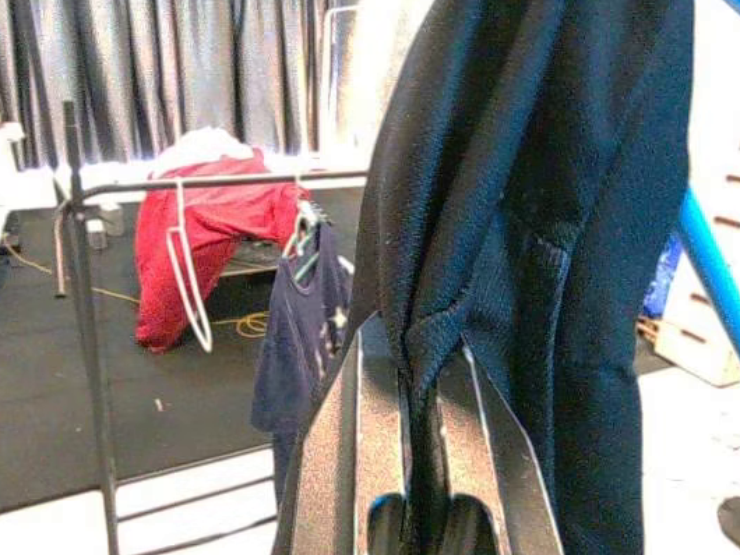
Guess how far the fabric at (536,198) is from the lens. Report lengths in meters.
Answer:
0.105 metres
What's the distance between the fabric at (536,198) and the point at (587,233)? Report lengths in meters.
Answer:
0.011 metres
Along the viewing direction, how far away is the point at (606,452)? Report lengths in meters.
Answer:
0.109 metres
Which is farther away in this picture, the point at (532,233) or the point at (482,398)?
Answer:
the point at (532,233)
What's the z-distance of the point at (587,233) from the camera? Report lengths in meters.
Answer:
0.106 metres
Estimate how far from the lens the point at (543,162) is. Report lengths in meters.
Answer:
0.105 metres
